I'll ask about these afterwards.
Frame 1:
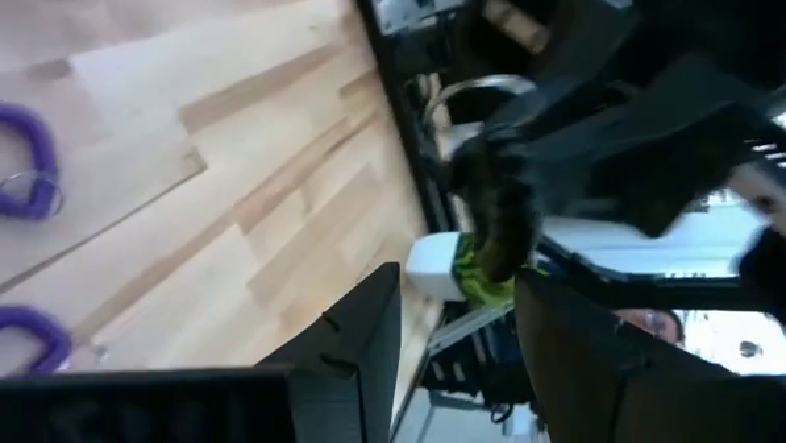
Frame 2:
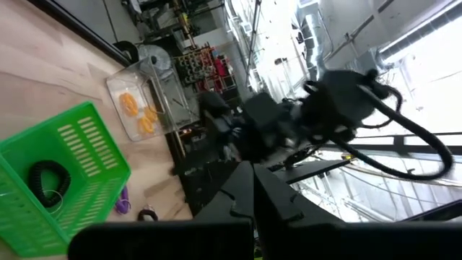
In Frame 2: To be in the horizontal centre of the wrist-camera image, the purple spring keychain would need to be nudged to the right.
